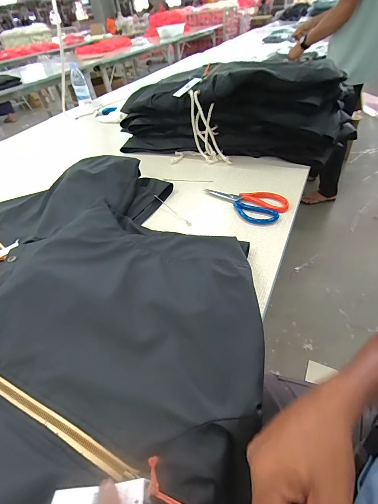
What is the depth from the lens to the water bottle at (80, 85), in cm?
124.0
